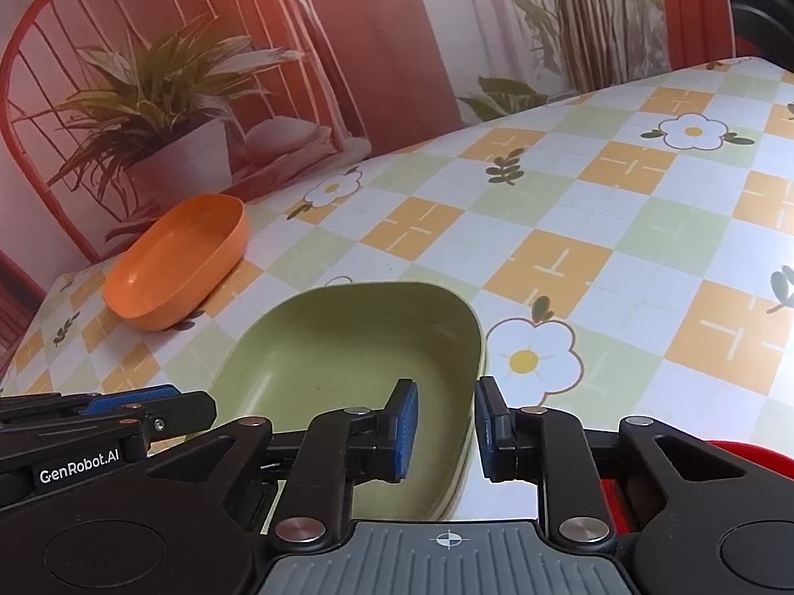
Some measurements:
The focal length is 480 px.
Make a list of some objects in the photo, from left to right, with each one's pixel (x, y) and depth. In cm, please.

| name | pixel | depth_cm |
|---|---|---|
| orange plastic bowl | [177, 262] | 40.8 |
| green plastic bowl | [319, 350] | 23.2 |

